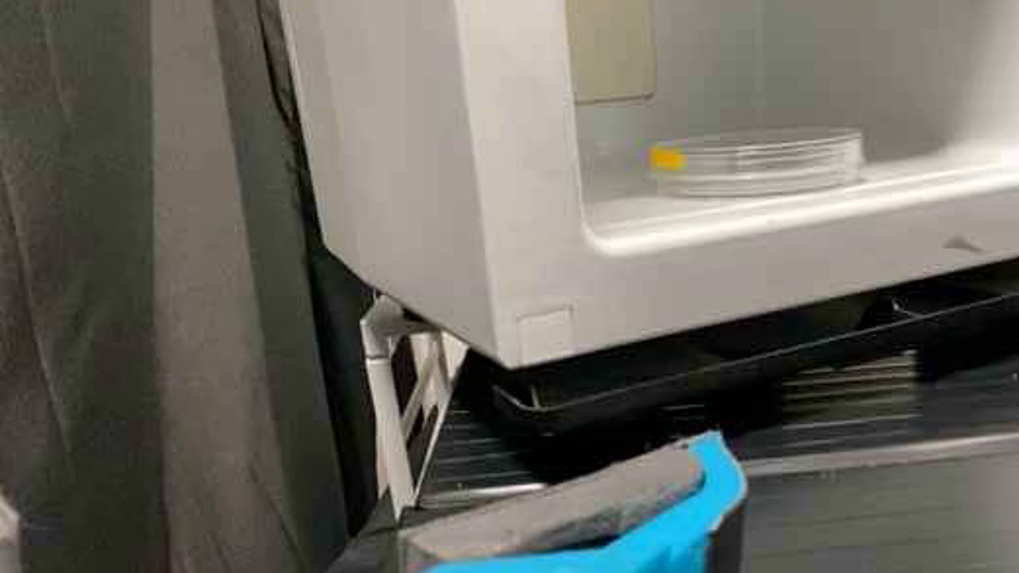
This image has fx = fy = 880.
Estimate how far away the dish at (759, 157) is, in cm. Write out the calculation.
True size ≈ 9.3 cm
Edge pixels: (648, 171), (862, 156)
Apparent size = √((862 - 648)² + (171 - 156)²) = 215 px
Depth = focal length · true size / apparent size = 880 · 9.3 / 215 = 38.1 cm
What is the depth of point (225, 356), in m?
0.775
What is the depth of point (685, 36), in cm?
59.8
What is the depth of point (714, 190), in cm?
37.2
